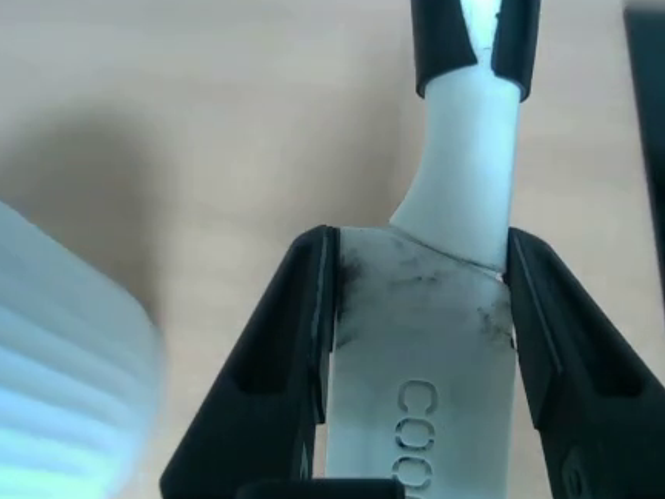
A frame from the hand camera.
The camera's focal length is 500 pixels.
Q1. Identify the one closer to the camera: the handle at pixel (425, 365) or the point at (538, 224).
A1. The handle at pixel (425, 365).

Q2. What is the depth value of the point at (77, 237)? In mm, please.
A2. 418 mm.

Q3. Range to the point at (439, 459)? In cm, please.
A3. 12.3 cm.

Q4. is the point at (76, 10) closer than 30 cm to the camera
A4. No.

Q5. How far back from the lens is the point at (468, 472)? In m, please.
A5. 0.122 m.

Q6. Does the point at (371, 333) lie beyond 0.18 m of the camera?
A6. No.

